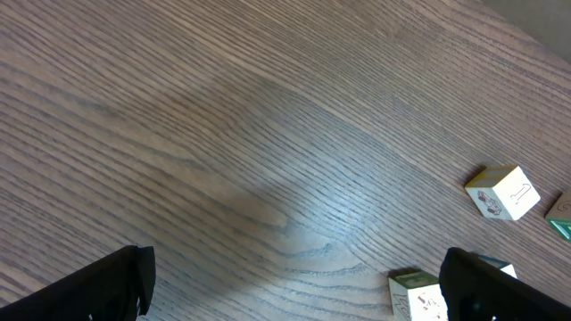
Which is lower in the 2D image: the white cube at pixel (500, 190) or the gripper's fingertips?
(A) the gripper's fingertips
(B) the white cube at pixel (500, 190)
A
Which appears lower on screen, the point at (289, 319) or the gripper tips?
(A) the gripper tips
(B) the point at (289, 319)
B
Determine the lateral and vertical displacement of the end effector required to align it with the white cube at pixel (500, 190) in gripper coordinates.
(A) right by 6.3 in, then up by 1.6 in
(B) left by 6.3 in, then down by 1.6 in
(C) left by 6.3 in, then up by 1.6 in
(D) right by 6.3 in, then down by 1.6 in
D
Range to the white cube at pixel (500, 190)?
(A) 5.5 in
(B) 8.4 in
B
